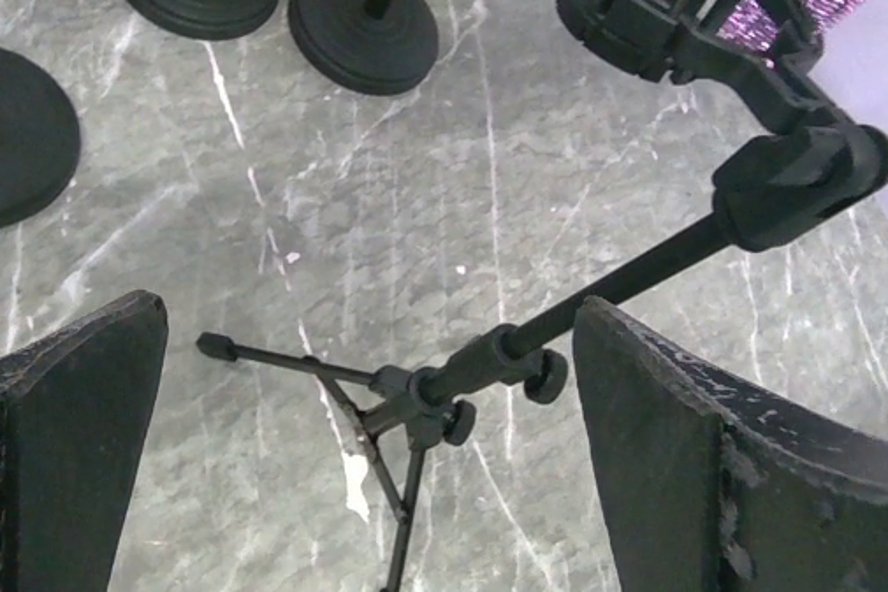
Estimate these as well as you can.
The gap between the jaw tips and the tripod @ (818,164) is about 10.4 cm.
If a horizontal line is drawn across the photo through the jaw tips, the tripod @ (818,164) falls above it.
